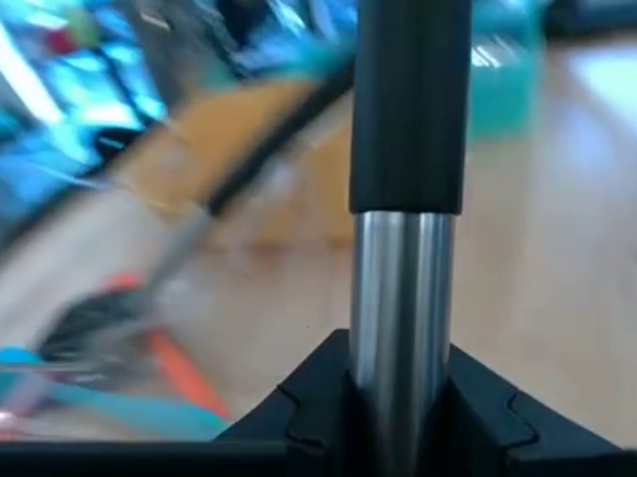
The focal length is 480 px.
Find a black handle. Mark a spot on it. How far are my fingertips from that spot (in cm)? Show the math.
Where the fingertips would meet: pixel (380, 350), depth ≈ 11.0 cm
Black handle: pixel (415, 31), depth ≈ 7.3 cm
Forward = object depth - fingertip depth = 7.3 - 11.0 = -3.7 cm
Right of the fingertips ≈ 0.2 cm
Down from the fingertips ≈ -5.6 cm
Straight-line distance = √(forward² + right² + down²) = √((-3.7)² + 0.2² + (-5.6)²) = 6.7 cm
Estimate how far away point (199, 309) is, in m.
0.336
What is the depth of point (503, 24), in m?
0.472
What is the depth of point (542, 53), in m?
0.503
